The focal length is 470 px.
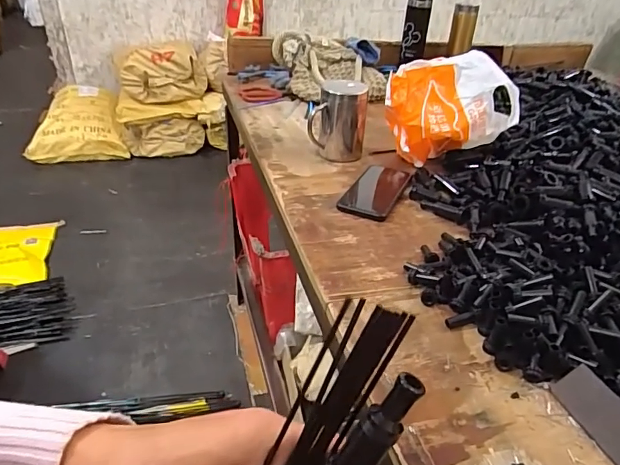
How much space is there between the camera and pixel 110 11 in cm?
240.1

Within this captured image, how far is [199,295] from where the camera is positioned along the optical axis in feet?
5.142

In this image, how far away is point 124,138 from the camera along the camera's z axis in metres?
2.267

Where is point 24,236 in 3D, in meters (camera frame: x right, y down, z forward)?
(-1.033, 0.018, 1.738)

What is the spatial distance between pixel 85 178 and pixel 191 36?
936mm

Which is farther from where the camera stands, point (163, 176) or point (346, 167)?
point (163, 176)

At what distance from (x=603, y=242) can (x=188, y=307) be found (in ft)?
4.181

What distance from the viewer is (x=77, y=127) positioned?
2.238 meters

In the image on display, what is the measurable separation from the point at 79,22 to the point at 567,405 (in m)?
2.694

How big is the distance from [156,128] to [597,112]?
1913mm

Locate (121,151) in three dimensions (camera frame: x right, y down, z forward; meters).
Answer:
(-0.889, -0.383, 2.266)

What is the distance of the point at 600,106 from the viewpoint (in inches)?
34.49

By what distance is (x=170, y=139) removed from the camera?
2.294 meters

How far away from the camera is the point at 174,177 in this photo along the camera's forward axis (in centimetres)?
229.0

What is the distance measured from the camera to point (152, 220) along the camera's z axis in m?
1.839

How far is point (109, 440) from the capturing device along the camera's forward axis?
24.3 centimetres

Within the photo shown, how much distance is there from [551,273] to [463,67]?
397 millimetres

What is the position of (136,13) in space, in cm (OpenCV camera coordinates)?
(-89.3, -112.9, 249.7)

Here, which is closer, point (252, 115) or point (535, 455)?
point (535, 455)

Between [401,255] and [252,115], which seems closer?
[401,255]

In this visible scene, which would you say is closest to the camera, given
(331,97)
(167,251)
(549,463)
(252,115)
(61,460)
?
(61,460)

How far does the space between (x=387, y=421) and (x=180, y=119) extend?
7.385 ft

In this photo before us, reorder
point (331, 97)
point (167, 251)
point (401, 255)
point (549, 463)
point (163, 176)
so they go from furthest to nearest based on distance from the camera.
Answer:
point (163, 176) → point (167, 251) → point (331, 97) → point (401, 255) → point (549, 463)
